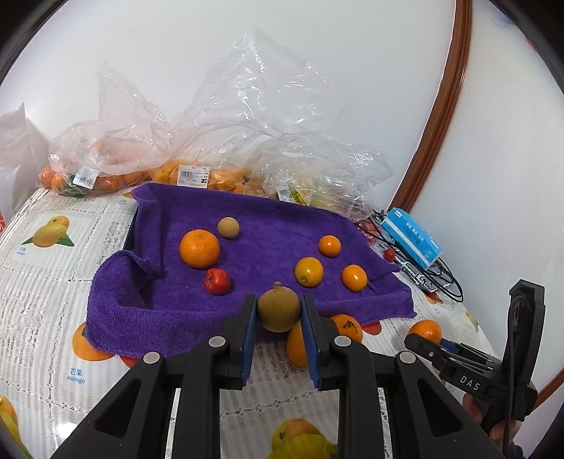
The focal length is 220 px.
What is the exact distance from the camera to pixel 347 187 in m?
0.360

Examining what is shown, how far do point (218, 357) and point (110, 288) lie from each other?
10.6cm

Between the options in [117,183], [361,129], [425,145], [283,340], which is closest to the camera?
[283,340]

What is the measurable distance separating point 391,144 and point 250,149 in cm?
46.6

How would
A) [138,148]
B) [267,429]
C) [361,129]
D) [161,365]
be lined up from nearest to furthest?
[161,365]
[267,429]
[138,148]
[361,129]

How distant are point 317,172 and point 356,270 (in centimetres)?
17.9

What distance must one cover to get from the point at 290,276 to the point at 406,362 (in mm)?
197

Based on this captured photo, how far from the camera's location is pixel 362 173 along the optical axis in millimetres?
258

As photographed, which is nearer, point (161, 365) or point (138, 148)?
point (161, 365)

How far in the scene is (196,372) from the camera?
6.0 cm

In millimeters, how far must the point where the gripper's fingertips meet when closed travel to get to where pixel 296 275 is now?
115

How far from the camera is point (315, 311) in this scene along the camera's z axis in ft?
0.324

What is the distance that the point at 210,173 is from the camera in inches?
13.22

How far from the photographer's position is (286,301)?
109 millimetres

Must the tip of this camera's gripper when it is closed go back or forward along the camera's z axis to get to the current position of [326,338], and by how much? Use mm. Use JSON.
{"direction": "back", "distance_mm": 51}

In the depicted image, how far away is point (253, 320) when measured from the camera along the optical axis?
99mm

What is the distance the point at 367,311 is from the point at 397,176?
606mm

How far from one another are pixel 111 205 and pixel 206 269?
0.597 ft

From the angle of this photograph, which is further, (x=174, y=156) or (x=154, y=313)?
(x=174, y=156)

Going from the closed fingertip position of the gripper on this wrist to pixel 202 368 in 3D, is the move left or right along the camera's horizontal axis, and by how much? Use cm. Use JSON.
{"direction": "left", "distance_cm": 2.6}

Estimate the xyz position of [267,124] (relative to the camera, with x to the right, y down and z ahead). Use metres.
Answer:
(-0.011, -0.122, 0.195)

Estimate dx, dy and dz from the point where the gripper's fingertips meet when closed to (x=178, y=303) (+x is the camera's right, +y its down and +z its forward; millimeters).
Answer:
(-86, 16, 39)

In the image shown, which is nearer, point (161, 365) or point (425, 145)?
point (161, 365)

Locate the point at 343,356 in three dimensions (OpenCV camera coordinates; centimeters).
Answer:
(2.4, 4.1, 7.0)

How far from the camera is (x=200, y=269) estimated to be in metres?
0.212

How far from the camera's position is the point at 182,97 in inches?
13.01

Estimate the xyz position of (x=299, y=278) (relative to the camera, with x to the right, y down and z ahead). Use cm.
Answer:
(2.3, 3.7, 24.0)
